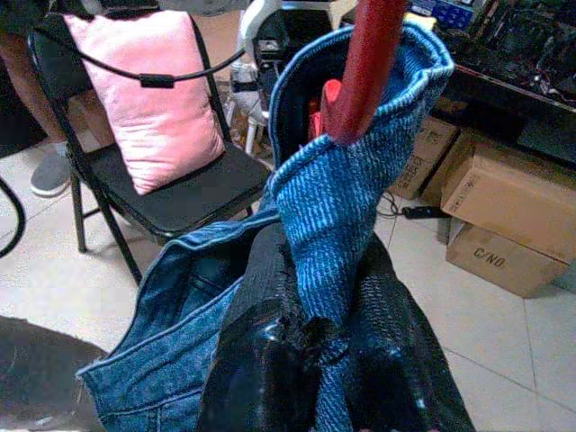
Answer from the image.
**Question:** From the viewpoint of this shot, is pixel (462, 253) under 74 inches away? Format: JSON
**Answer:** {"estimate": true}

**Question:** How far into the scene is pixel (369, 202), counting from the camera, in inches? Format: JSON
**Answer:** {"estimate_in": 2.4}

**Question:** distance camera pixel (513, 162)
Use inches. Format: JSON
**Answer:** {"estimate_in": 46.7}

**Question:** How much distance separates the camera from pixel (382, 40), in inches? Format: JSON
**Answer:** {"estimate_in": 2.1}

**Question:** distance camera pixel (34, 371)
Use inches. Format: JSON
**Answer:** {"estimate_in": 11.0}

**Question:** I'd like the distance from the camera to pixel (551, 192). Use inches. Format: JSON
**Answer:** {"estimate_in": 43.3}

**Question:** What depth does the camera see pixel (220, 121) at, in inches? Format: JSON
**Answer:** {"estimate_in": 41.0}

